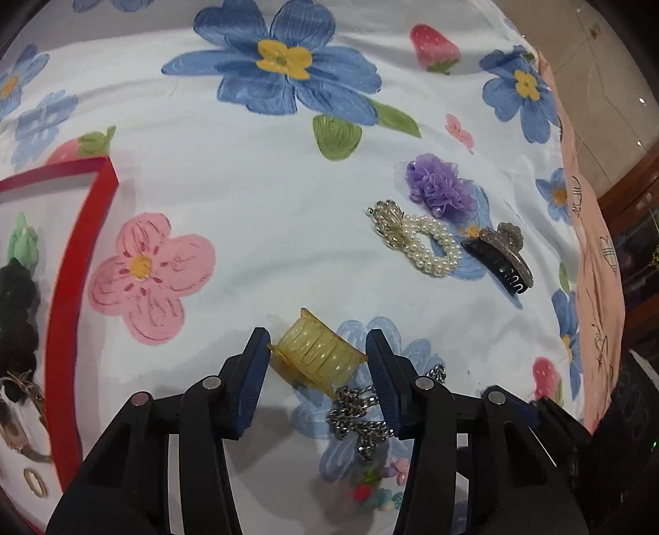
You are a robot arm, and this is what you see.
Could you estimate how far the spot at pixel (x=314, y=243) is from the camera (cm)?
=> About 16.3 centimetres from the camera.
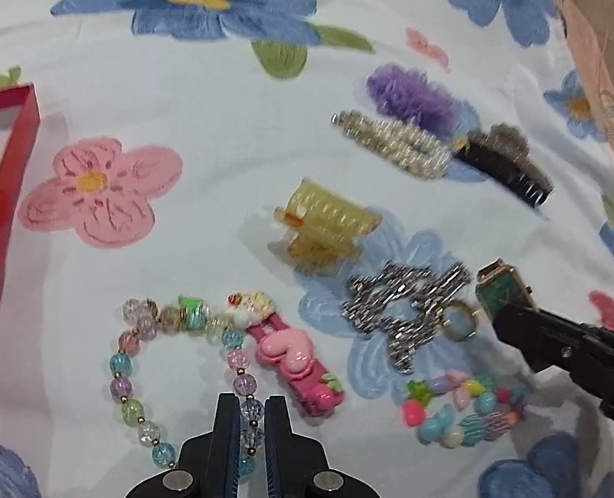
Could you estimate how far the spot at pixel (x=244, y=179) is from the camera (cm)?
=> About 19.7 centimetres from the camera.
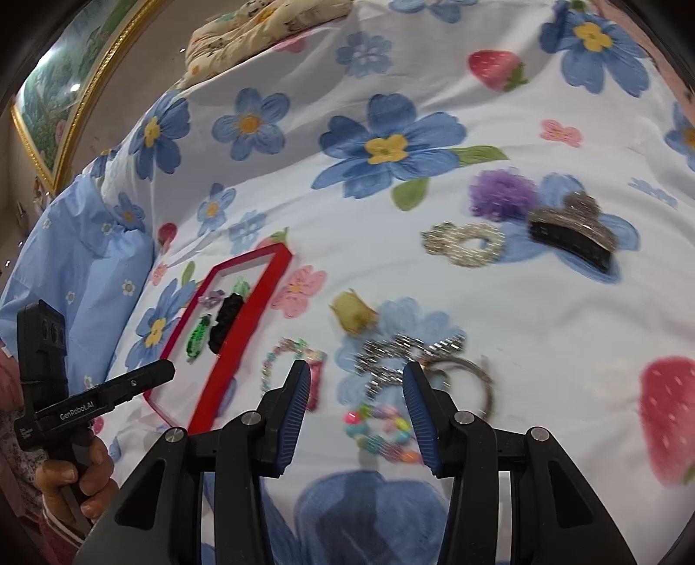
Could you estimate how far the spot at pixel (x=200, y=441) is from the camera (cm)?
=> About 6.8 centimetres from the camera.
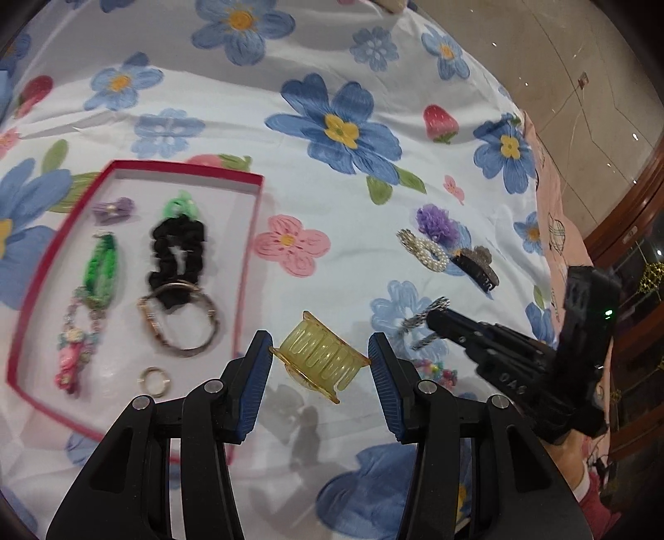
Could you estimate how far the spot at pixel (x=300, y=224) is from the camera (cm)?
=> About 29.2 centimetres from the camera.
